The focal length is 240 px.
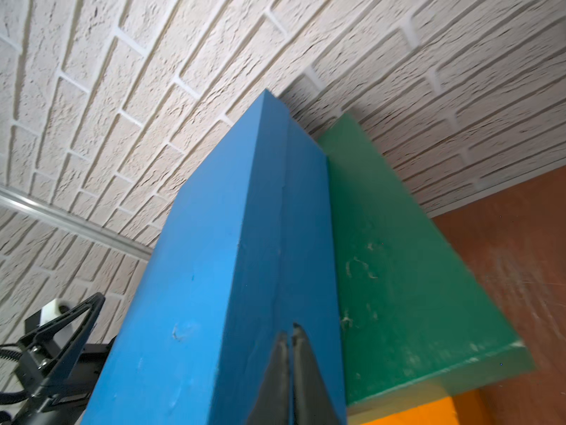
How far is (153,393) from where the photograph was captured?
0.504ft

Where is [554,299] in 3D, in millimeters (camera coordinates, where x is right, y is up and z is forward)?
(437, -130, 361)

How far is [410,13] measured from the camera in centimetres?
30.6

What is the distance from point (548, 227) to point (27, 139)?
3.442 ft

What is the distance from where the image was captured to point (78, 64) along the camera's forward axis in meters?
0.41

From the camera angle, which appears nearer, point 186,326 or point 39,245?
point 186,326

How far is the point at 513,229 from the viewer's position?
0.44 m

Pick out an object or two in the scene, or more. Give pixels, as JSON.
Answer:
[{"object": "green lid", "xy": [398, 276]}]

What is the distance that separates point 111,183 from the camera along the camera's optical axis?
0.62 metres

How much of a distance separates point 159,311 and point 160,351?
4.5cm

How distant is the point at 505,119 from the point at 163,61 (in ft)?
1.95

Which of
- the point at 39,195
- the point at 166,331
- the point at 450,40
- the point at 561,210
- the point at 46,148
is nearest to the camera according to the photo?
the point at 166,331

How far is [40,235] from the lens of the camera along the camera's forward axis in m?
0.69

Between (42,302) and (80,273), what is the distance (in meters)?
0.10

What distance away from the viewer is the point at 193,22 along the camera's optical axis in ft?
1.13

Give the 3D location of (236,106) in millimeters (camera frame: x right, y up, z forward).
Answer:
(-83, 180, 436)

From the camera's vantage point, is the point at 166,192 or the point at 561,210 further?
the point at 166,192

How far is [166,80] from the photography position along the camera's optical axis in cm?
41.2
